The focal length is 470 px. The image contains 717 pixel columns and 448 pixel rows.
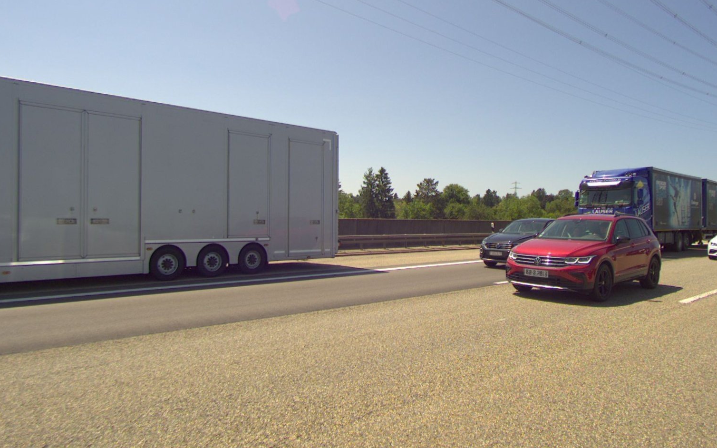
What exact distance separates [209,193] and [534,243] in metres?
7.71

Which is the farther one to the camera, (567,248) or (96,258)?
(96,258)

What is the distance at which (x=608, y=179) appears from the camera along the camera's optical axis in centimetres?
2093

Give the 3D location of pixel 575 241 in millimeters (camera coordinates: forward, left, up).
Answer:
(9130, -4216, -325)

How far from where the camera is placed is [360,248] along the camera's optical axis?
2040 centimetres

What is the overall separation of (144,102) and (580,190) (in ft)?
62.6

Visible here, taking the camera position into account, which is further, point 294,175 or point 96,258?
point 294,175

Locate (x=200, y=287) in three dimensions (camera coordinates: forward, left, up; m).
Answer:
(10.21, 3.39, -1.30)

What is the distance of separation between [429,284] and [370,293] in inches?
77.9

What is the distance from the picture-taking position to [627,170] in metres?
20.7

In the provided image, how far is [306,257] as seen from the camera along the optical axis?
1366cm

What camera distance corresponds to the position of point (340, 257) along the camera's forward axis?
17.9 meters

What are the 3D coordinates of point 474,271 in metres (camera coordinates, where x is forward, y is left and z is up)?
(13.30, -3.27, -1.28)

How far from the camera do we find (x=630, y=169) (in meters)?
20.8

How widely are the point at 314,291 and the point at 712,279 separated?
10021 millimetres

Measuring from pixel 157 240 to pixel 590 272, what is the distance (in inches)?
362

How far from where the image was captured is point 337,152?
47.3 ft

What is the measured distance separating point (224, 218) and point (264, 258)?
157cm

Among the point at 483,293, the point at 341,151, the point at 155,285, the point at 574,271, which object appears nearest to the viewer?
the point at 574,271

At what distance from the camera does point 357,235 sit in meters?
21.0

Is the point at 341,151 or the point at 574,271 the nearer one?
the point at 574,271

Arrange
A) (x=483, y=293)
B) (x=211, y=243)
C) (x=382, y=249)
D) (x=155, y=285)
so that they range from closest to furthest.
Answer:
(x=483, y=293)
(x=155, y=285)
(x=211, y=243)
(x=382, y=249)

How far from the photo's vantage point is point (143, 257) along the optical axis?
35.4 feet
